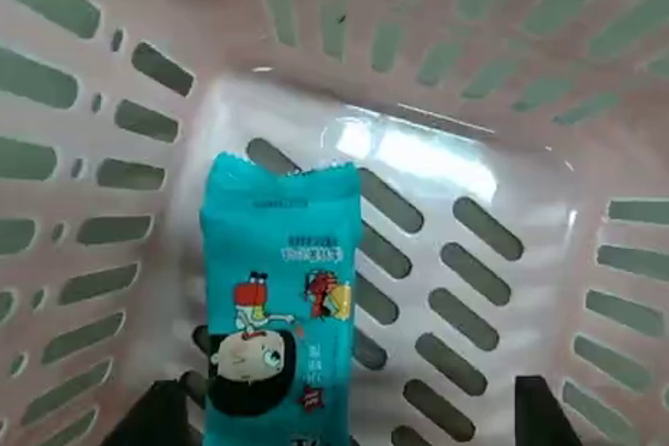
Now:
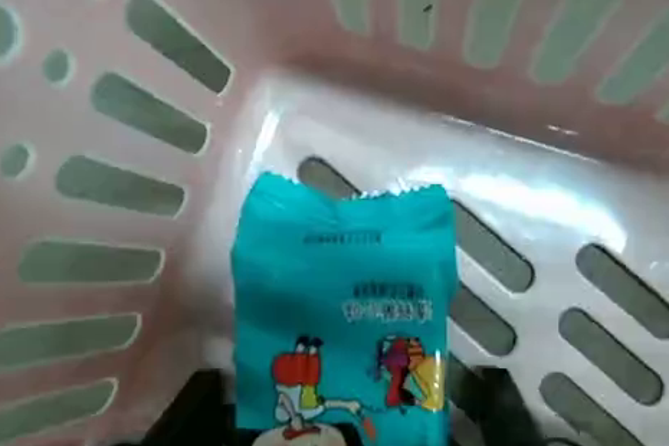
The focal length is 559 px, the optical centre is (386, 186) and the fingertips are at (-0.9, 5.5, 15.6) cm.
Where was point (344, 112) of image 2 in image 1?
[281, 104]
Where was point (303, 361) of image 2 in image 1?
[254, 289]
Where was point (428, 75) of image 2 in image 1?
[343, 78]
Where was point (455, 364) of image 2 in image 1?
[367, 285]
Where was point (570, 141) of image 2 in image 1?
[449, 124]
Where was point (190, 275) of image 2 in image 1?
[170, 231]
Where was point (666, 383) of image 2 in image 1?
[513, 290]
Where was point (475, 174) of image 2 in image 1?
[380, 149]
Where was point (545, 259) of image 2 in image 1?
[431, 209]
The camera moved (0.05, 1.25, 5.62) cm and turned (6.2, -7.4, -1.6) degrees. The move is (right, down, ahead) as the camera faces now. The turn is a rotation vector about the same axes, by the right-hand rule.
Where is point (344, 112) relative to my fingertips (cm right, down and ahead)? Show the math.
Match in image 1: (281, 104)
Lens distortion: small
With the camera's turn undone = (281, 104) rotated by (-6.2, 7.4, 1.6) degrees = (357, 164)
Shift in y = 164 - 112 = 52 px
Pixels from centre = 164 - 186 = -22 px
Depth = (focal length * move down - pixels from centre * move ahead) / shift = (559 * 1.25 - (-22) * 5.62) / 52 = (698.75 - (-123.64)) / 52 = 822.39 / 52 = 15.8 cm
Right of the camera = (x - centre x) * depth / focal length = (344 - 386) * 15.8 / 559 = -1.2 cm
Down from the camera = (y - centre y) * depth / focal length = (112 - 186) * 15.8 / 559 = -2.1 cm
Offset = (right, down, depth) - fingertips = (-1.2, -2.1, 15.8) - (-0.9, 5.5, 15.6) = (-0.3, -7.6, 0.2) cm
Between the fingers? no
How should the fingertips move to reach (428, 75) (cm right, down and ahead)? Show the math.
Match in image 1: (343, 78)
Lens distortion: small
With the camera's turn undone = (343, 78) rotated by (-6.2, 7.4, 1.6) degrees = (418, 140)
Shift in y = 140 - 75 = 65 px
Pixels from centre = 140 - 186 = -46 px
Depth = (focal length * move down - pixels from centre * move ahead) / shift = (559 * 1.25 - (-46) * 5.62) / 65 = (698.75 - (-258.52)) / 65 = 957.27 / 65 = 14.7 cm
Right of the camera = (x - centre x) * depth / focal length = (428 - 386) * 14.7 / 559 = 1.1 cm
Down from the camera = (y - centre y) * depth / focal length = (75 - 186) * 14.7 / 559 = -2.9 cm
Offset = (right, down, depth) - fingertips = (1.1, -2.9, 14.7) - (-0.9, 5.5, 15.6) = (2.0, -8.4, -0.9) cm
Between the fingers? no
